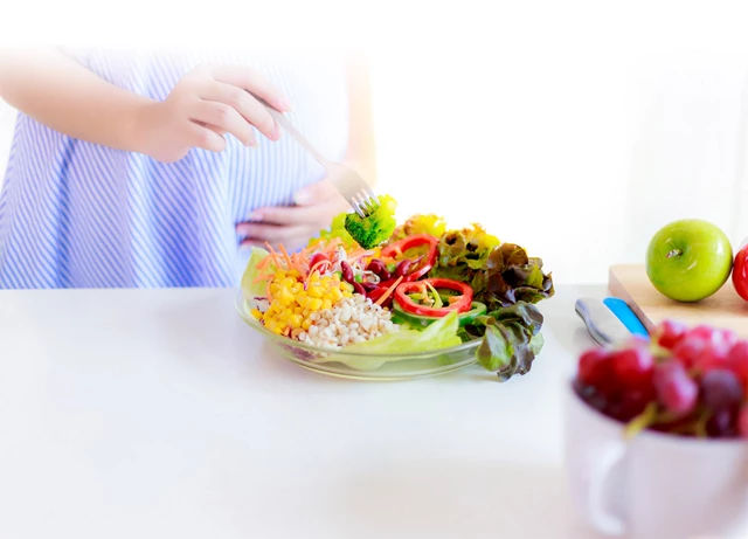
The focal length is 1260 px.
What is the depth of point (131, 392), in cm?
95.4
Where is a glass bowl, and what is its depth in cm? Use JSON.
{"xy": [362, 358], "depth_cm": 95.1}
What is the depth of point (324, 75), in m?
1.47
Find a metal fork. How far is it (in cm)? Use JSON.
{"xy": [334, 171], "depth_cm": 115.2}
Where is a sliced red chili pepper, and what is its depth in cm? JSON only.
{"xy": [437, 284], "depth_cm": 106.6}
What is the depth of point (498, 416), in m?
0.91
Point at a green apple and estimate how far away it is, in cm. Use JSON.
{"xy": [688, 260], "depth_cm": 107.3}
